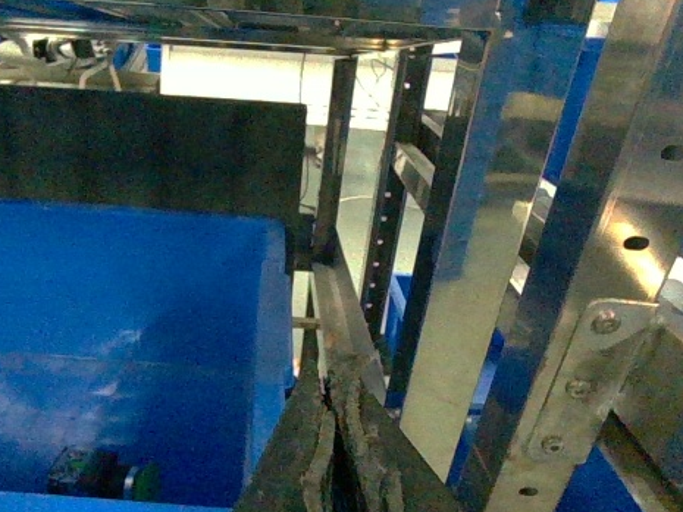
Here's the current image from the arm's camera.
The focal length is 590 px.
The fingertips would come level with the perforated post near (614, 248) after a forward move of 191 millimeters.
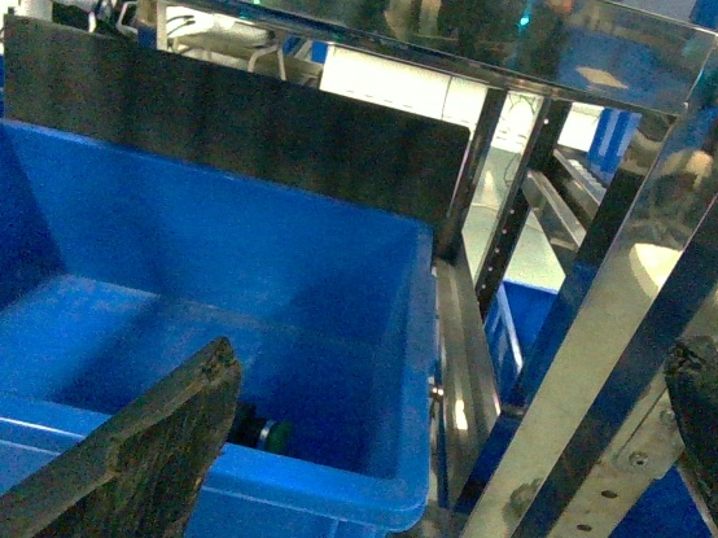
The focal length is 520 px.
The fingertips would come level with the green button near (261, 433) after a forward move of 211 millimeters.
